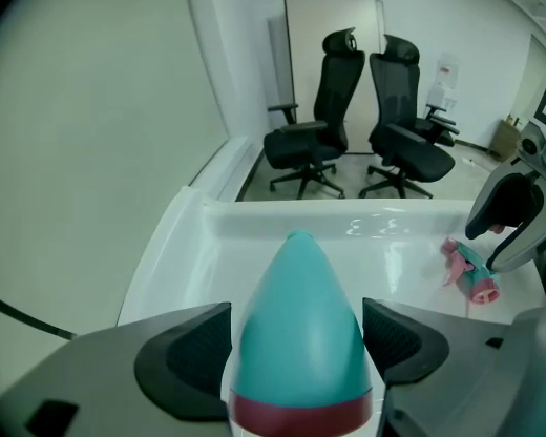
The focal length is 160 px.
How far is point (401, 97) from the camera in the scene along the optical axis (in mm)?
767

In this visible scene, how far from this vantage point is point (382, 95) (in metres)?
0.746

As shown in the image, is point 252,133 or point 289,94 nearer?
point 252,133

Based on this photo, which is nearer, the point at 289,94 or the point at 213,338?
the point at 213,338

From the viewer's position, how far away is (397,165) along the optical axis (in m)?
0.824

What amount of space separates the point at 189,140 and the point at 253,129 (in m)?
0.830

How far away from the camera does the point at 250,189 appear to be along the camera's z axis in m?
1.601

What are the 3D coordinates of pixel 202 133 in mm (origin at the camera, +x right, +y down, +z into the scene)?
(-581, -673, 1174)

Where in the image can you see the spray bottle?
(297,313)

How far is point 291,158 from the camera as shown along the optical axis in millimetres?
982

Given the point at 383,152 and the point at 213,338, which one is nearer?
the point at 213,338

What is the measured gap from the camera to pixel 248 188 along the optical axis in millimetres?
1619

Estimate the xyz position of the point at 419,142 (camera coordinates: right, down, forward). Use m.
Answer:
(0.721, -0.401, 0.559)

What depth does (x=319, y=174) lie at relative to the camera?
129.1cm

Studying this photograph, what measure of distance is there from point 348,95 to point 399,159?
51.5 centimetres

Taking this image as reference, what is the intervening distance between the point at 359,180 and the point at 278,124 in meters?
1.674

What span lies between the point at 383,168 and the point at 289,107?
1.190 m

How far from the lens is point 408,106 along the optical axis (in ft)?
2.686
